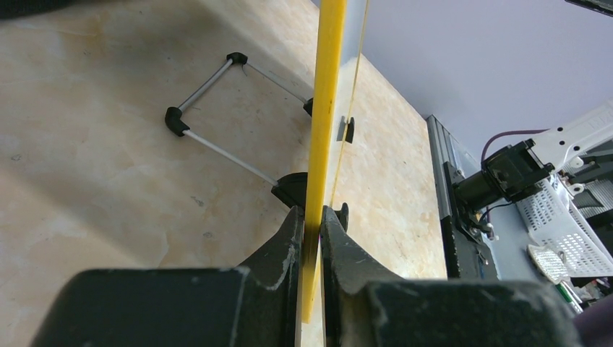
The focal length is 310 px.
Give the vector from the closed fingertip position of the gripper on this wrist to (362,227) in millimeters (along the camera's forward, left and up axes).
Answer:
(191, -55, -39)

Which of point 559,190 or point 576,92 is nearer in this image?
point 576,92

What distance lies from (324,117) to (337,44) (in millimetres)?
21

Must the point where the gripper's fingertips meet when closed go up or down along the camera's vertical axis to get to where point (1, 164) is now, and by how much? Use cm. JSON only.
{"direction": "up", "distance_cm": 2.4}

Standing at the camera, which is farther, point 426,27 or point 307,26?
point 426,27

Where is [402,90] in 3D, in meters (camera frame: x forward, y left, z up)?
(0.815, -0.237, 0.218)

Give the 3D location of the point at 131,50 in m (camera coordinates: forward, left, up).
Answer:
(0.251, 0.147, 0.100)

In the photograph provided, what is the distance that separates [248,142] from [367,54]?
1.959ft

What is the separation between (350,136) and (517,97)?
579 mm

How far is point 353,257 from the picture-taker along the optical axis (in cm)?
9.8

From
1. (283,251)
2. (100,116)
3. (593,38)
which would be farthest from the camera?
(593,38)

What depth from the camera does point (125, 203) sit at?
0.608 ft

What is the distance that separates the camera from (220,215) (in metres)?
0.227

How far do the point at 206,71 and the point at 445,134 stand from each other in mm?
683

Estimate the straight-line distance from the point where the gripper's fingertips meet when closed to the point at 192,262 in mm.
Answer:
94

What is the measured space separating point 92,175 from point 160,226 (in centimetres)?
4.9

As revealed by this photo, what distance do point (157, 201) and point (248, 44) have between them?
25.7 cm

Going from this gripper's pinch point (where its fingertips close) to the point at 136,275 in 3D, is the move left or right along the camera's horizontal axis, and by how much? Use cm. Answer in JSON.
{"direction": "left", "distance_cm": 2.0}

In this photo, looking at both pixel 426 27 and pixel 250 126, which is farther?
pixel 426 27

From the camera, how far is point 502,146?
832mm

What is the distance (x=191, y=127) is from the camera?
25.2 cm

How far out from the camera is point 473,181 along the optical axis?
55.9 centimetres

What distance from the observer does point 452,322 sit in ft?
0.102

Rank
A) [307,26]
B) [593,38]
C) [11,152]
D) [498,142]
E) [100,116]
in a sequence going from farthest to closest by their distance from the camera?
[498,142], [593,38], [307,26], [100,116], [11,152]

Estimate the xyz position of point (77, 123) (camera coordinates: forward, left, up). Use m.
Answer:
(0.191, 0.145, 0.031)

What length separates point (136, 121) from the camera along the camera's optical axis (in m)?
0.220

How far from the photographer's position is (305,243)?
0.406 ft
